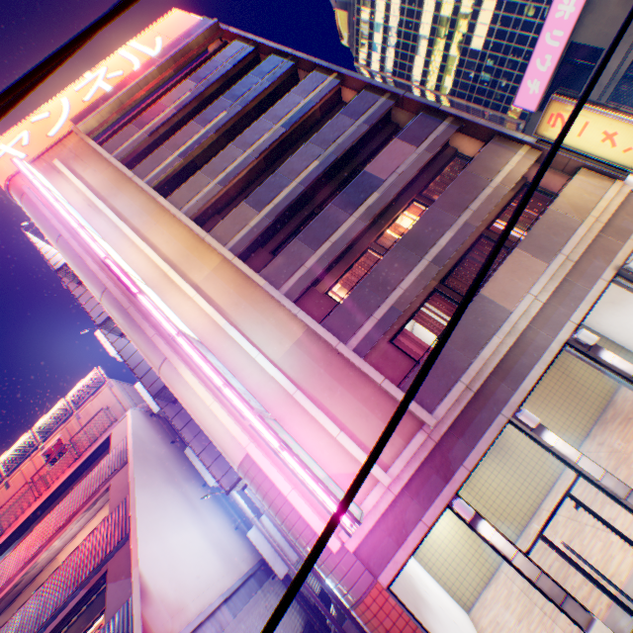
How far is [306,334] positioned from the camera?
10.5m

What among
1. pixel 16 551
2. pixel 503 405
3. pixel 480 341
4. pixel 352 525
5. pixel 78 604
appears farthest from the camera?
pixel 16 551

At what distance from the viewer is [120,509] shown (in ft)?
37.6

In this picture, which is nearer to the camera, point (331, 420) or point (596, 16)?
point (331, 420)

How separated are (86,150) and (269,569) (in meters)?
22.6

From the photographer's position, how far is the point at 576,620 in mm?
6879

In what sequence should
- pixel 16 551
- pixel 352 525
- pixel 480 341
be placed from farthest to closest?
pixel 16 551, pixel 480 341, pixel 352 525

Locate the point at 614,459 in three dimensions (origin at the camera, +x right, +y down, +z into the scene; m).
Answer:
(10.72, 5.14, 11.38)

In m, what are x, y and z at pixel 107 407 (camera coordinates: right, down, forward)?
(-11.74, 5.14, 17.77)

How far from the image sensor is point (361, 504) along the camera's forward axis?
27.0 ft

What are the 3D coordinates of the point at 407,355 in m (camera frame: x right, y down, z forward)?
(3.18, 1.36, 10.98)

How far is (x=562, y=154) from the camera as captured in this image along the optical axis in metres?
11.0

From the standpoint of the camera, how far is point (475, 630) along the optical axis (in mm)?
11234

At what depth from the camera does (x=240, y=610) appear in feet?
35.0

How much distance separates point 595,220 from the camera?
10.2 m

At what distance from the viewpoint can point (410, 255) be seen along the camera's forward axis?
10766 mm

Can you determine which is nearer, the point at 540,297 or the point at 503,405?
the point at 503,405

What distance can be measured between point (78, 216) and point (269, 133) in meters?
9.03

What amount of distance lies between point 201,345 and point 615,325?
1832cm

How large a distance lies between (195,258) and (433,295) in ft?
30.8

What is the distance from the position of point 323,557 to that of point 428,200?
42.8 feet

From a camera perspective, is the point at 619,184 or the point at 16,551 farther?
the point at 16,551

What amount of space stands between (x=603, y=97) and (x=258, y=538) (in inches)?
1094
